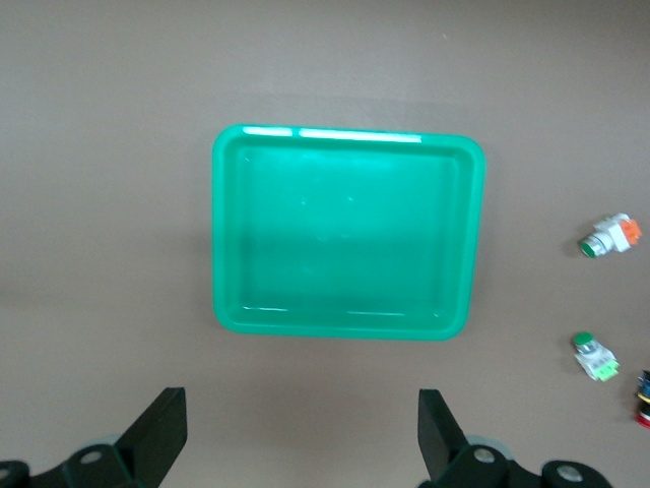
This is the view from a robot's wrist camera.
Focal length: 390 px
* **distance camera to the green tray seen at (345, 235):** 52.2 centimeters
* **camera depth of point (80, 48):** 47.5 centimeters
* **point (259, 162)–the green tray seen at (345, 235) distance:** 14.6 centimeters
* **point (455, 93) depth value:** 49.1 centimeters
* **point (259, 162) distance to camera:** 50.2 centimeters
* **point (79, 79) camera distance:** 48.1 centimeters
* **point (606, 179) camera range:** 51.4 centimeters
